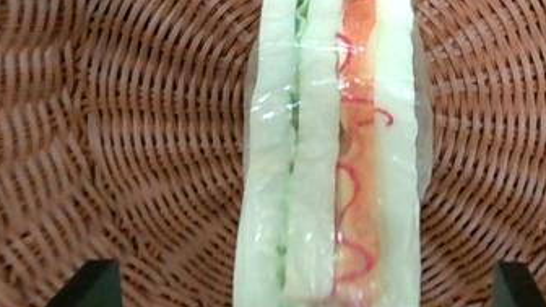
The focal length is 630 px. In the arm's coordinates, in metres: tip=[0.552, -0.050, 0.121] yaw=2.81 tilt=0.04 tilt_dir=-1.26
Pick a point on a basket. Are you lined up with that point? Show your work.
Basket: at (91, 21)
Spot straight below the gripper: (311, 271)
Error right in the picture: about -0.102 m
Error up in the picture: about 0.058 m
Picture right, in the arm's axes = (cos(yaw), sin(yaw)) = (cos(2.81), sin(2.81)) = (-0.946, 0.326)
Picture up, in the arm's axes = (-sin(yaw), cos(yaw)) = (-0.326, -0.946)
Move = error right * picture right + error up * picture up = -0.102 * (-0.946, 0.326) + 0.058 * (-0.326, -0.946) = (0.078, -0.088) m
Target = tip + move = (0.552, -0.050) + (0.078, -0.088) = (0.630, -0.138) m
Length of the move = sqrt(0.078^2 + (-0.088)^2) = 0.118 m
Lined up (within 0.02 m)? 0.118 >= 0.02, so no
